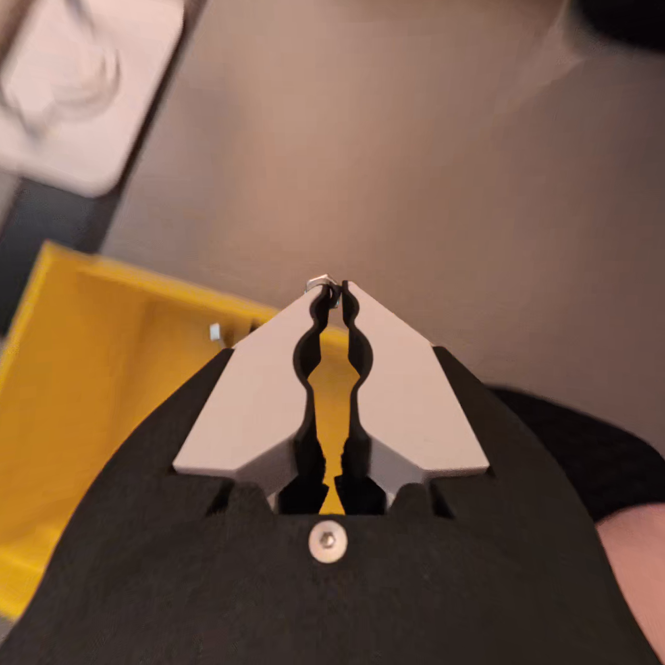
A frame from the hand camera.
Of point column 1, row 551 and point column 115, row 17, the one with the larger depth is point column 115, row 17.
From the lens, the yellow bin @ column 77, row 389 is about eleven inches away.
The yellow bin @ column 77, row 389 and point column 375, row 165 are thirteen inches apart.
